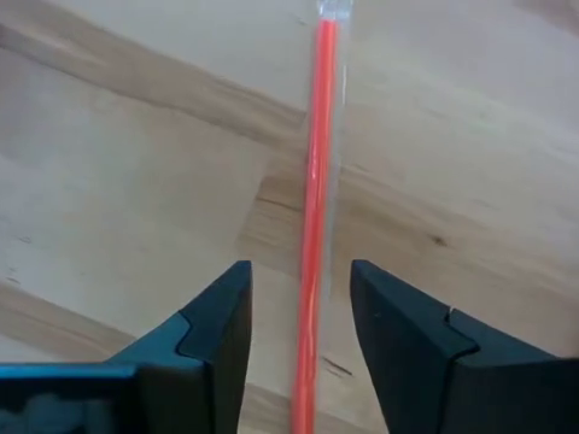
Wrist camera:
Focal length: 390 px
[request] What's the camera's distance to the thin red plastic straw-like utensil at pixel [314, 181], in inches?
[reply] 5.6 inches
[request] how much up/down does the arm need to go, in the gripper's own frame, to face the thin red plastic straw-like utensil at pixel [314, 181] straight on
(in inches)
[reply] Up: 0.7 inches
